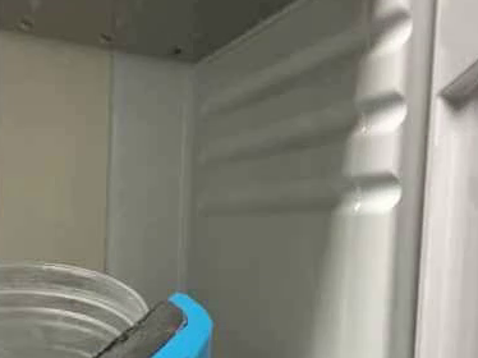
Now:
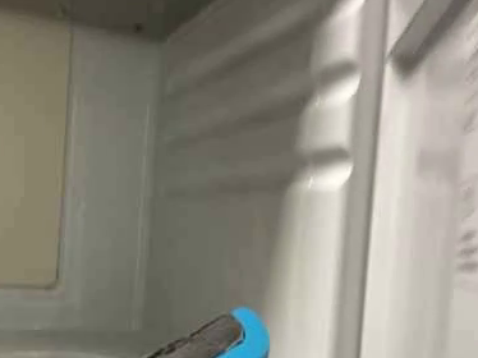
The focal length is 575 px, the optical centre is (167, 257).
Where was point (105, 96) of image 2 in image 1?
[144, 118]
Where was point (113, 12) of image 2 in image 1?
[151, 38]
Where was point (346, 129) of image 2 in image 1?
[395, 157]
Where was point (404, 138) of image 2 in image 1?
[453, 167]
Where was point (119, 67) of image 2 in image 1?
[156, 89]
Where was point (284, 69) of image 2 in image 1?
[327, 97]
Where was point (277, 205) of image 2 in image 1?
[325, 224]
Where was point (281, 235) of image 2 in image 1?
[329, 253]
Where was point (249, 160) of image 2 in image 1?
[293, 181]
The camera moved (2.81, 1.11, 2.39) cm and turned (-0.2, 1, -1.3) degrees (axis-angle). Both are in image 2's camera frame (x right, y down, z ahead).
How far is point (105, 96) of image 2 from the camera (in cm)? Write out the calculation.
Same point in image 1: (144, 118)
Lens distortion: small
Without the rotation = (144, 118) rotated by (0.2, -1, 1.3) degrees = (137, 115)
Disparity in x = 137 − 105 = 32 px
Pixels from centre = 137 − 167 = -30 px
Depth = (focal length × move right − pixels from centre × move ahead) ÷ disparity = (575 × 2.81 − (-30) × 2.39) ÷ 32 = (1615.75 − (-71.7)) ÷ 32 = 1687.45 ÷ 32 = 52.7 cm
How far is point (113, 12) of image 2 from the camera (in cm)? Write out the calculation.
Same point in image 1: (151, 38)
Lens distortion: small
Without the rotation = (151, 38) rotated by (0.2, -1, 1.3) degrees = (146, 35)
Disparity in x = 146 − 113 = 33 px
Pixels from centre = 146 − 167 = -21 px
Depth = (focal length × move right − pixels from centre × move ahead) ÷ disparity = (575 × 2.81 − (-21) × 2.39) ÷ 33 = (1615.75 − (-50.19)) ÷ 33 = 1665.94 ÷ 33 = 50.5 cm
